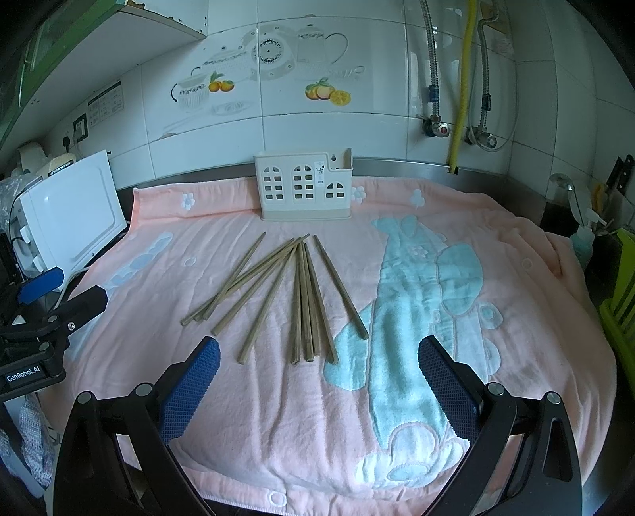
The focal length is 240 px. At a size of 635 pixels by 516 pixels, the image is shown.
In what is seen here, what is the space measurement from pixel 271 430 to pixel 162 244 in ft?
1.472

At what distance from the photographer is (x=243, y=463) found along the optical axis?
15.0 centimetres

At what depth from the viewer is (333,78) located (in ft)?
1.338

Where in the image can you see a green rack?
(623,286)

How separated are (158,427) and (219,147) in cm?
59.8

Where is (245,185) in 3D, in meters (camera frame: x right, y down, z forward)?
(-0.163, -0.193, 0.519)

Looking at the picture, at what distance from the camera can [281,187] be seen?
0.464 meters

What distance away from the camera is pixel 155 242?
465 millimetres

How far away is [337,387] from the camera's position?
0.690ft

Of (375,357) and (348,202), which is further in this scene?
(348,202)

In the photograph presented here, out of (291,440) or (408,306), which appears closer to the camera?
(291,440)

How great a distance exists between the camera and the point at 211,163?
0.528 metres

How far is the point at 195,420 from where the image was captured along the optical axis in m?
0.176

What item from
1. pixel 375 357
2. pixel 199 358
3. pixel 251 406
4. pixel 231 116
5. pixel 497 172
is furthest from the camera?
pixel 497 172

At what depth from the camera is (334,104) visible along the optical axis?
17.56 inches

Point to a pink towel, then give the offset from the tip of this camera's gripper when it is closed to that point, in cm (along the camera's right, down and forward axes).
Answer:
(246, 417), offset (-6.4, 9.6, 5.5)

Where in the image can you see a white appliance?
[68, 214]

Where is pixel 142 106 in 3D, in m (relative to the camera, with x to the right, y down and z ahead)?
(-0.460, -0.433, 0.409)

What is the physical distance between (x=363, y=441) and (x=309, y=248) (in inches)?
12.19

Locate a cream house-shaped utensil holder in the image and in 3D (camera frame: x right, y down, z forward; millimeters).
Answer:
(304,189), at (-24, -159, 464)

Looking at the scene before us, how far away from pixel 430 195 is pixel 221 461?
609mm
